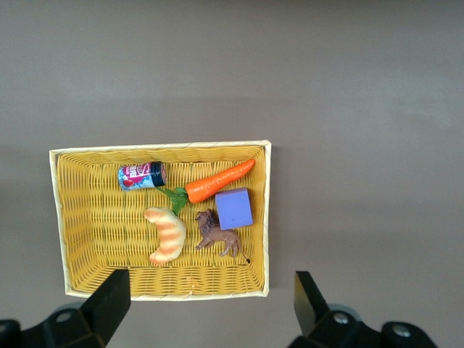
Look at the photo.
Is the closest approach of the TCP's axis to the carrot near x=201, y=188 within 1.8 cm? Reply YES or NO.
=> NO
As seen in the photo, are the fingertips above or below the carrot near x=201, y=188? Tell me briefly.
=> The fingertips appear below the carrot near x=201, y=188 in the photo.
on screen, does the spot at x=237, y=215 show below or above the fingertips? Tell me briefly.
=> In the image, the spot at x=237, y=215 is above the fingertips.
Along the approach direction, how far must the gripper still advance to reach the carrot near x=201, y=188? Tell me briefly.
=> That'd be 35.2 cm.
